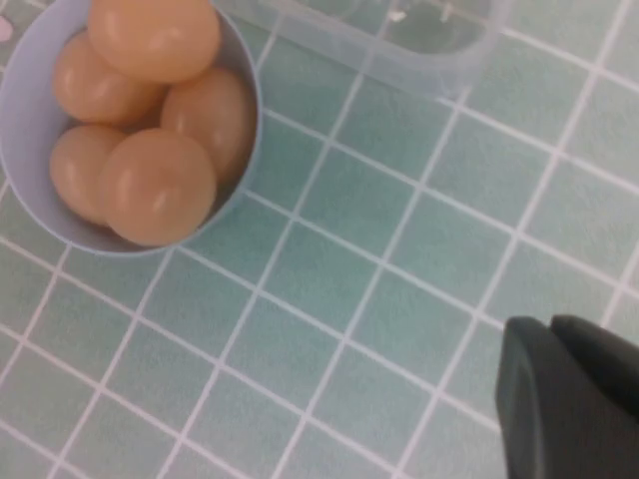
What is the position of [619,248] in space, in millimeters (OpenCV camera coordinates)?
(134, 1, 264)

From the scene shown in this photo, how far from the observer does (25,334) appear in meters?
0.31

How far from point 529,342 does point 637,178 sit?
19.9 centimetres

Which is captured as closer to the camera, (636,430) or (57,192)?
(636,430)

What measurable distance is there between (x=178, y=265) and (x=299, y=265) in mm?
62

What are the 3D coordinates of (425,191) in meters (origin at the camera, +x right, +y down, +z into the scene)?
(0.053, -0.026, 0.281)

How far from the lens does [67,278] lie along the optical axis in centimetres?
31.1

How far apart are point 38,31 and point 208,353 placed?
16.7 centimetres

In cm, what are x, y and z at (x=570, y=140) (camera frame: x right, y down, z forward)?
(11.5, -4.7, 27.0)

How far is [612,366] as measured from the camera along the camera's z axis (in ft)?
0.30

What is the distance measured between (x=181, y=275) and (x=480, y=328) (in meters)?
0.15

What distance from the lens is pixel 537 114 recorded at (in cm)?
27.3

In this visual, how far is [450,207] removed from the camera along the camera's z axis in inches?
10.97

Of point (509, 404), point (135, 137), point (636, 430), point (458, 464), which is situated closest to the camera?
point (636, 430)

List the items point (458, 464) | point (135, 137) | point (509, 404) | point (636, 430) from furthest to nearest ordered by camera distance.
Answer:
1. point (458, 464)
2. point (135, 137)
3. point (509, 404)
4. point (636, 430)

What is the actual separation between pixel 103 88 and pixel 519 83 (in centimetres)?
18.6

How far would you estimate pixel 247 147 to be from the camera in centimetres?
26.5

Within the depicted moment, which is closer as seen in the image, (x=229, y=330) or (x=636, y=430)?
(x=636, y=430)

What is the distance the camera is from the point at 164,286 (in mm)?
302

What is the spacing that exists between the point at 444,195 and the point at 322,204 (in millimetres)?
57

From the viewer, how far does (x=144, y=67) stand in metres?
0.25

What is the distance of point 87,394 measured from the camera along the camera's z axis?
1.001ft

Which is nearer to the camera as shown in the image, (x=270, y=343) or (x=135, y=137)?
(x=135, y=137)
